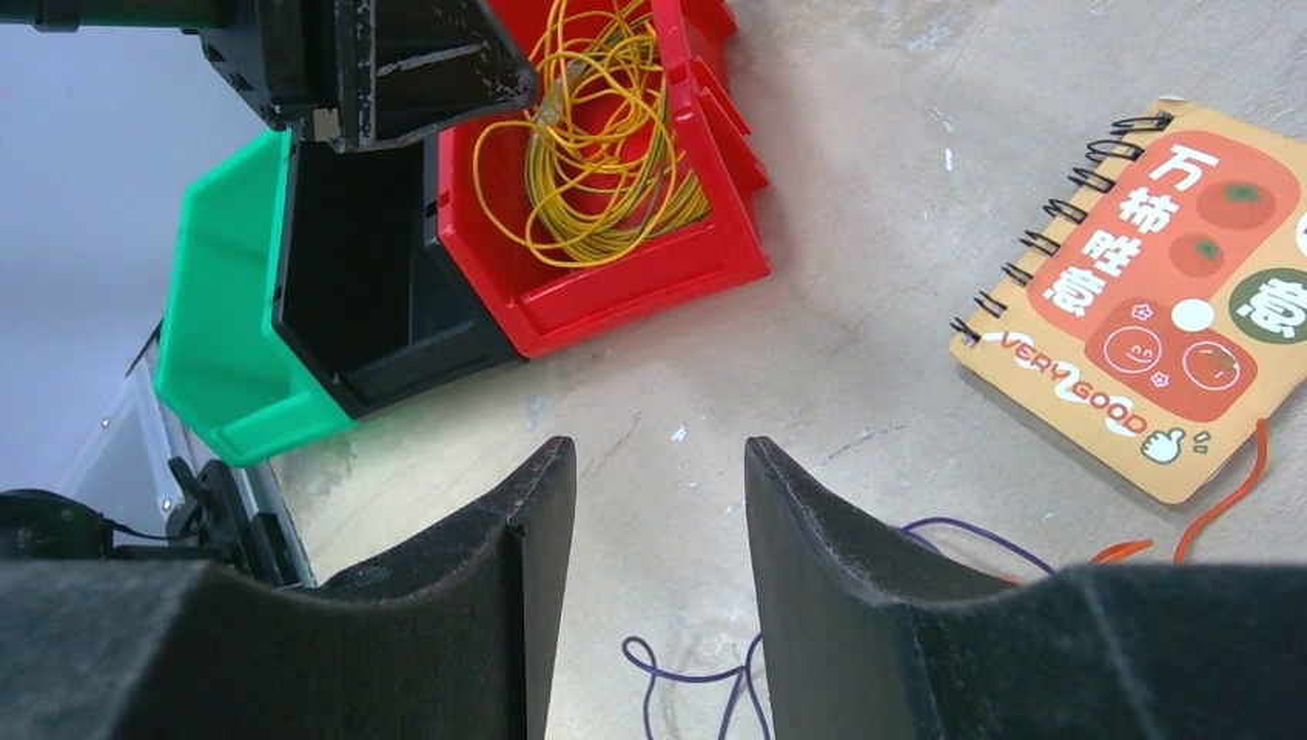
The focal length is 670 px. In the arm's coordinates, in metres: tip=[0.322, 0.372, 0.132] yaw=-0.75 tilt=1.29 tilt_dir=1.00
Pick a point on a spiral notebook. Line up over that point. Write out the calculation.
Spiral notebook: pixel (1164, 307)
Spot straight below the gripper: (831, 514)
Error right in the picture ≈ 0.111 m
Error up in the picture ≈ 0.051 m
Picture right, in the arm's axes = (cos(yaw), sin(yaw)) = (cos(-0.75), sin(-0.75)) = (0.732, -0.682)
Picture up, in the arm's axes = (-sin(yaw), cos(yaw)) = (0.682, 0.732)
Move = error right × picture right + error up × picture up = 0.111 × (0.732, -0.682) + 0.051 × (0.682, 0.732) = (0.116, -0.038) m
Target = tip + move = (0.322, 0.372) + (0.116, -0.038) = (0.438, 0.334) m
Distance to move = √(0.116² + (-0.038)²) = 0.122 m
Lined up before moving (within 0.02 m)? 0.122 ≥ 0.02, so no
